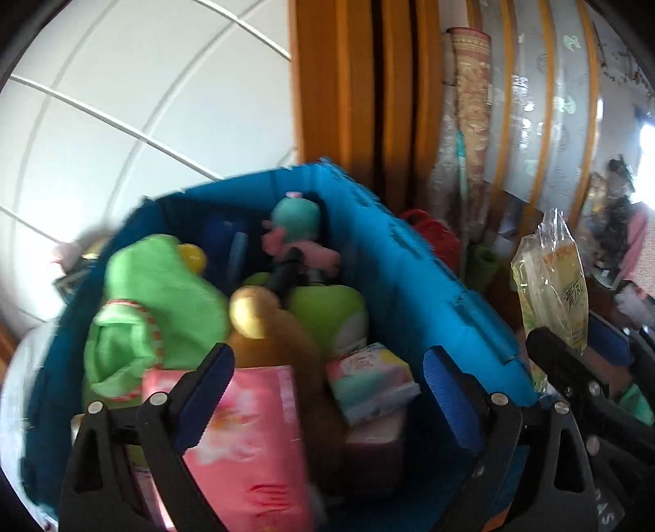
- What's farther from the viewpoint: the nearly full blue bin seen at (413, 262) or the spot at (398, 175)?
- The spot at (398, 175)
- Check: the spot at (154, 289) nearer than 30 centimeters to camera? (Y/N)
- Y
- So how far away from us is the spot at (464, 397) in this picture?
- About 7.1 centimeters
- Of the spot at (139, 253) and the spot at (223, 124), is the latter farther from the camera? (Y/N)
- Y
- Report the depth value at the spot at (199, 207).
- About 46.5 centimeters
